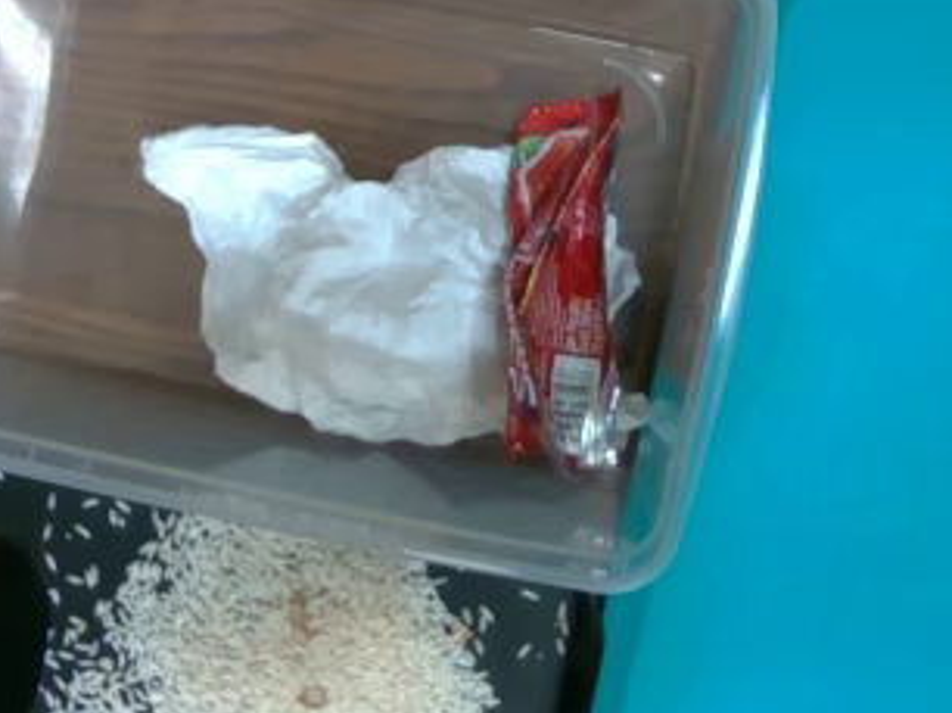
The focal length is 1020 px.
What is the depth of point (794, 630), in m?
0.371
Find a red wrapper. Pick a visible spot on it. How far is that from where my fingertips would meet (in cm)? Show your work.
Where the fingertips would meet: at (522, 587), depth: about 9.5 cm
Red wrapper: at (567, 135), depth: about 35.9 cm
Forward = object depth - fingertip depth = 35.9 - 9.5 = 26.4 cm
Right of the fingertips: about 1.3 cm
Down from the fingertips: about -6.7 cm
Distance = sqrt(forward^2 + right^2 + down^2) = sqrt(26.4^2 + 1.3^2 + (-6.7)^2) = 27.3 cm
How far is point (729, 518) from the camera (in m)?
0.374
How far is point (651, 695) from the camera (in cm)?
37.3
